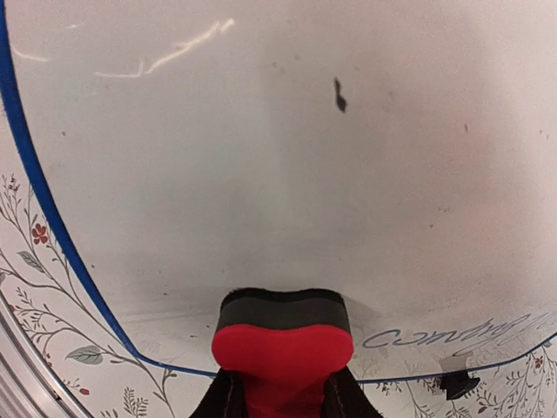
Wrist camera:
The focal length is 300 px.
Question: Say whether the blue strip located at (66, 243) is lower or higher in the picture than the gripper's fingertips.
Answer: higher

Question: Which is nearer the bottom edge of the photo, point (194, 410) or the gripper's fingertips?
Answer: point (194, 410)

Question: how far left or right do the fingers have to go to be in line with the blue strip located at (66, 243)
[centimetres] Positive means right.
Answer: -6.7

